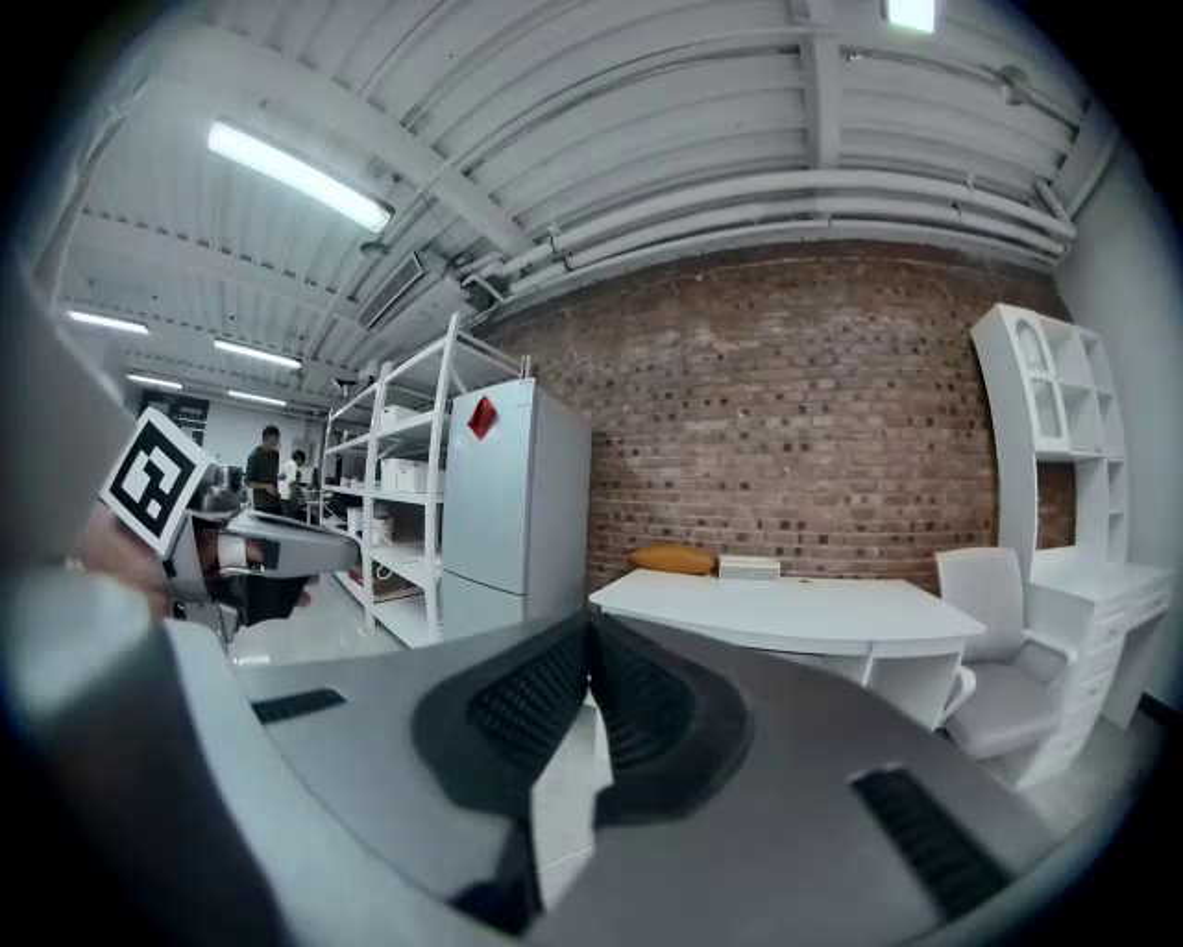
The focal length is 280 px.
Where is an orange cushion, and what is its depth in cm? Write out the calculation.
Pixel: (688, 561)
Opposite edges: (631, 553), (714, 563)
Apparent span = sqrt((714 - 631)^2 + (563 - 553)^2) = 84 px
Actual span: about 36.8 cm
Distance = focal length * actual span / apparent span = 280 * 36.8 / 84 = 122.7 cm
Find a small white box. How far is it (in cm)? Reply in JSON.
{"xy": [732, 566], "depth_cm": 105.4}
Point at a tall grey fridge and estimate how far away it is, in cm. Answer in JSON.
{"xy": [520, 459], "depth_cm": 103.8}
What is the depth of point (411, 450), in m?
2.021
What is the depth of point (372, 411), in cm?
235.3
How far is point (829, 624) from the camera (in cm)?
59.2
